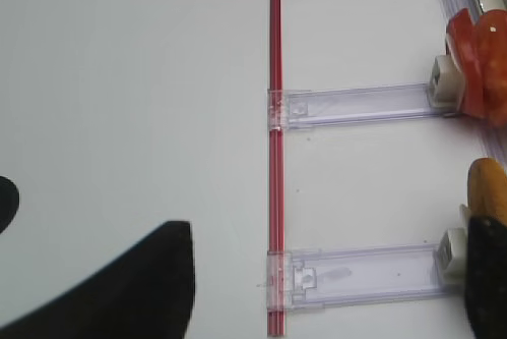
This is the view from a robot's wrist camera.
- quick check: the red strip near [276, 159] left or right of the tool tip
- left
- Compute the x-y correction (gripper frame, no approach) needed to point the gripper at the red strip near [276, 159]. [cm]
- left by 3.7 cm, down by 8.6 cm
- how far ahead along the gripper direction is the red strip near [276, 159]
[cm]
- 25.2 cm
